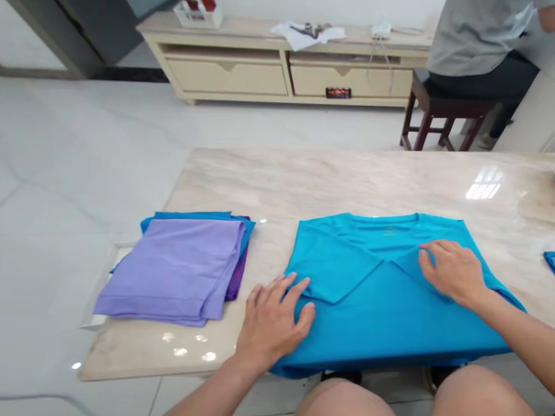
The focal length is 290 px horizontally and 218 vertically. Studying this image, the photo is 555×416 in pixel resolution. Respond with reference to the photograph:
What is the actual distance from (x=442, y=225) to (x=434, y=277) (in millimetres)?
212

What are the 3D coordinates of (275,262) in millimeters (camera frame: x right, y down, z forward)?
(-5, 138, 565)

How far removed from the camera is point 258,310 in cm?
45.2

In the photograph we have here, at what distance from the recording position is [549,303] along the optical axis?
0.364 meters

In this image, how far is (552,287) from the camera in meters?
0.387

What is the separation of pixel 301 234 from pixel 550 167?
768mm

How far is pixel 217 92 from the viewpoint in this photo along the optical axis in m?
2.097

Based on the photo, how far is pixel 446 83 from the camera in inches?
45.22

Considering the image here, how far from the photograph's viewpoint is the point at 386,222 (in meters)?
0.587

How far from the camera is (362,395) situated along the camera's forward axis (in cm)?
22.8

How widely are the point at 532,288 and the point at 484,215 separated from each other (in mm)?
249

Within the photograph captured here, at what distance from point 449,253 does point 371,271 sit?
0.155m

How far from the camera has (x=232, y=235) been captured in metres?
0.574

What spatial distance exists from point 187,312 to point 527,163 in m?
0.975

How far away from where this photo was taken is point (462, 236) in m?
0.520

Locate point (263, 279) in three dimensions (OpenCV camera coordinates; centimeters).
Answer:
(-2.7, 17.0, 53.5)

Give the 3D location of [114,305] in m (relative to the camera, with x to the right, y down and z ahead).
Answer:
(-0.242, 0.209, 0.528)

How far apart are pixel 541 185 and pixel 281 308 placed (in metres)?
0.770
